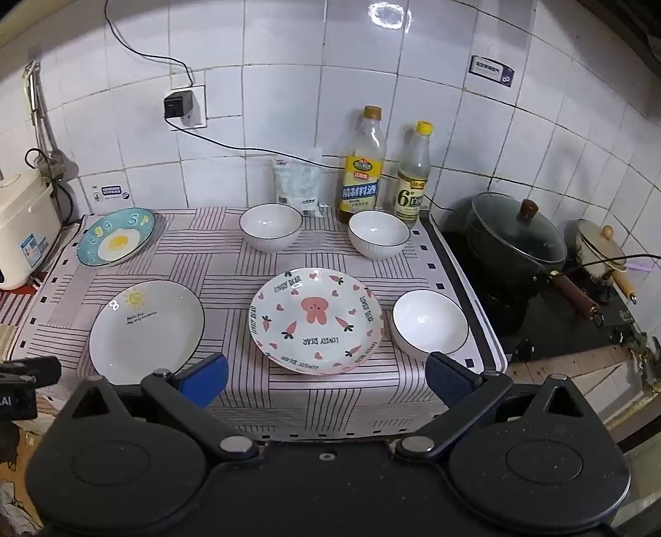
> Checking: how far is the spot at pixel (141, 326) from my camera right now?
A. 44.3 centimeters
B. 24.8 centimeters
A
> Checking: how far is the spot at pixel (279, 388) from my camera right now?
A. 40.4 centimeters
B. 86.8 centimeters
A
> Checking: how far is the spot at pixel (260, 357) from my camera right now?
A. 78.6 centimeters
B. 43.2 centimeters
B
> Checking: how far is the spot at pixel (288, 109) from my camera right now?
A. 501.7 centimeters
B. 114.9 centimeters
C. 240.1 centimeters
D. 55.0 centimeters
D
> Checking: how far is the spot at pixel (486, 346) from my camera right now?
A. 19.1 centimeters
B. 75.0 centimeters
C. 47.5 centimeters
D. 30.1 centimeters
C
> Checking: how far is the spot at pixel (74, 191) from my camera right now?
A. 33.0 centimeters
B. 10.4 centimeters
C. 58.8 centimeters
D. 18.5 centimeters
C
